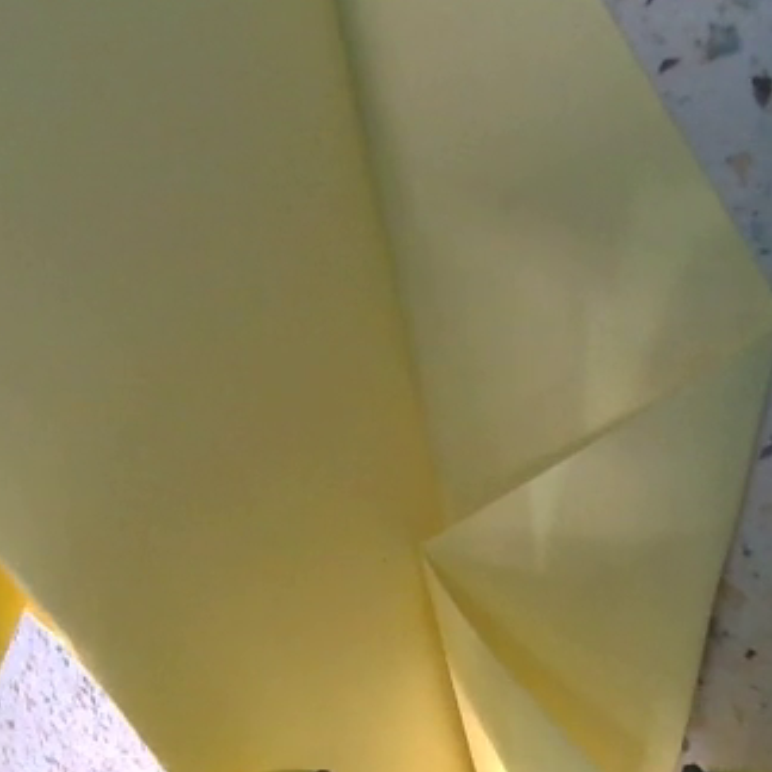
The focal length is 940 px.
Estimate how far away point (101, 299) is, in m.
0.09
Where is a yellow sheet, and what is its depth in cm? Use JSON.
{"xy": [270, 244], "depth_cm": 9.7}
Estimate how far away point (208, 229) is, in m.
0.09
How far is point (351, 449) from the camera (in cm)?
10.5
